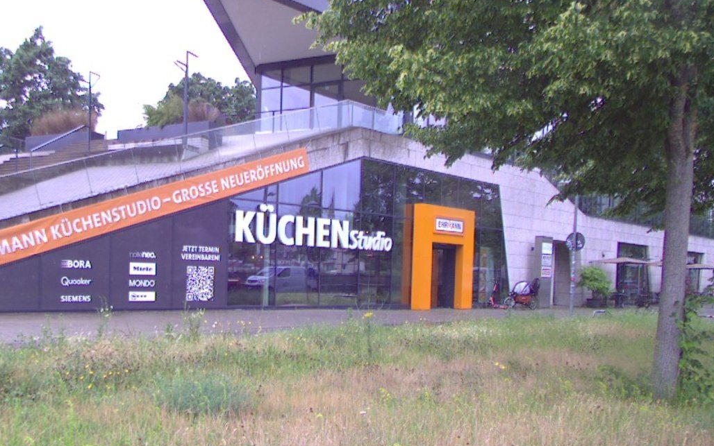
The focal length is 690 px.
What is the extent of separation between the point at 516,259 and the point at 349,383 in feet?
91.0

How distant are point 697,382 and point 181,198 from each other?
47.7 feet

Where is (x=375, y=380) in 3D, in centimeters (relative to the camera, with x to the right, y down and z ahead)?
(20, 175, 800)

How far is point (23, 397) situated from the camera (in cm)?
564

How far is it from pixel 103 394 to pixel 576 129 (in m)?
6.53

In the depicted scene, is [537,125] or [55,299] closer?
[537,125]

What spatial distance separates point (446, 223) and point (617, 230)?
63.1 ft

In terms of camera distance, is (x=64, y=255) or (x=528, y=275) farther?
(x=528, y=275)

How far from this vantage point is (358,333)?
1227cm

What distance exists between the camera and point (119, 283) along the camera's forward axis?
58.8 ft

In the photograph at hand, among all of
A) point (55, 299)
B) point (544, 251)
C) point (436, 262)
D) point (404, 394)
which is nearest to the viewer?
point (404, 394)

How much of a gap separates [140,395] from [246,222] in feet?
50.1

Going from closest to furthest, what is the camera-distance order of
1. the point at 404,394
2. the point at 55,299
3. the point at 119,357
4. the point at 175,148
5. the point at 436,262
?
the point at 404,394 < the point at 119,357 < the point at 55,299 < the point at 175,148 < the point at 436,262

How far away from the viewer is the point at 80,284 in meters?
17.1

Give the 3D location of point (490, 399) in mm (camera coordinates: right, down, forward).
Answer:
(1279, 1681, 7020)

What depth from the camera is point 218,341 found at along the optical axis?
10.2m

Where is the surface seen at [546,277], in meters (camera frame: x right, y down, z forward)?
(8.79, 2.59, 35.09)

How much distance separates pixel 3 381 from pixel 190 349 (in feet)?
9.38

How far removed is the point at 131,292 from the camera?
18206 millimetres

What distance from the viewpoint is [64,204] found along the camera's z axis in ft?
55.2

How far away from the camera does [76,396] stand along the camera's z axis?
583cm

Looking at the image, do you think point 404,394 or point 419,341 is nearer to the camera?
point 404,394

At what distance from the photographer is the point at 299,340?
1129 centimetres
